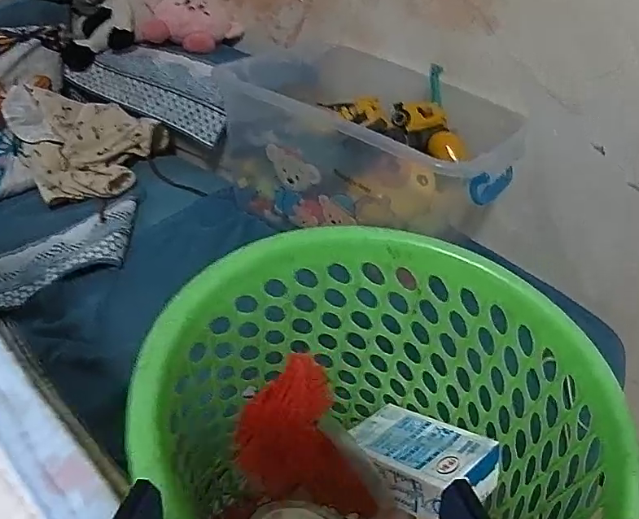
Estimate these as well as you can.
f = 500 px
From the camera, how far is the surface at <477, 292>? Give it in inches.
Looks like 12.8in.
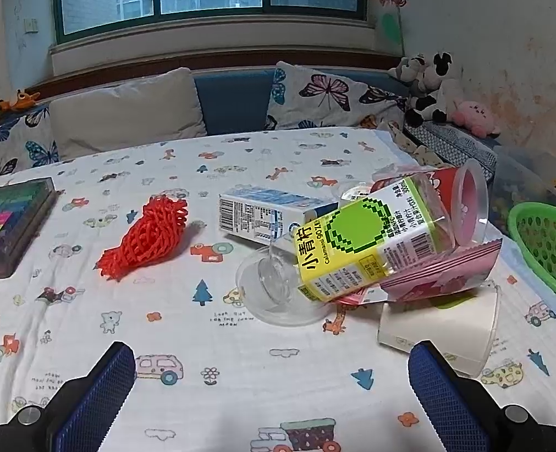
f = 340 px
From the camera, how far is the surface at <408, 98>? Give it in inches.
Looks like 56.0in.
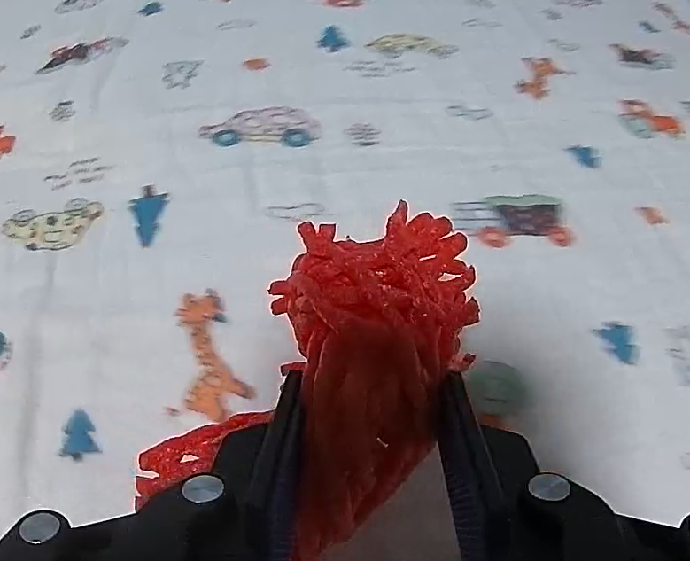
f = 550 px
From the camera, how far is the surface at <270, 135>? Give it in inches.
Looks like 9.6in.
